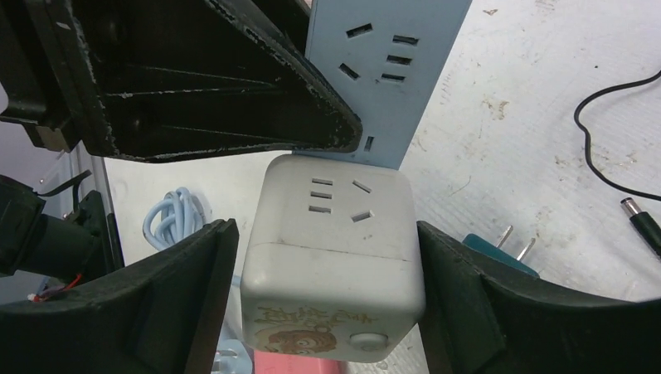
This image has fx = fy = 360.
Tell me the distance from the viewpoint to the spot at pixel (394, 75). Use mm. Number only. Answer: 116
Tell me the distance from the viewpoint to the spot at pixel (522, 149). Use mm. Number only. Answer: 230
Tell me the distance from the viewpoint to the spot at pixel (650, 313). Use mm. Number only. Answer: 41
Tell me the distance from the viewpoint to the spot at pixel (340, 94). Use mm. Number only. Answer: 119
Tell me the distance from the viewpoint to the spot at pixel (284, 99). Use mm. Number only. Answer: 112
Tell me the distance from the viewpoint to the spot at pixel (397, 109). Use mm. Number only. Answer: 122
